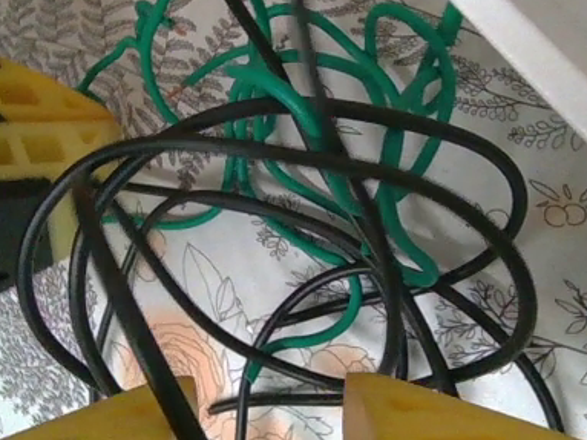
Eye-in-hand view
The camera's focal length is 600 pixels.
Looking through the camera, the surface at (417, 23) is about fifteen centimetres away.
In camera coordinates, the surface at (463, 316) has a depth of fifteen centimetres.
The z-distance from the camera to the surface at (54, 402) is twenty-one centimetres.
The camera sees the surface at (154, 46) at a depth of nineteen centimetres.
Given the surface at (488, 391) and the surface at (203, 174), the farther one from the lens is the surface at (203, 174).
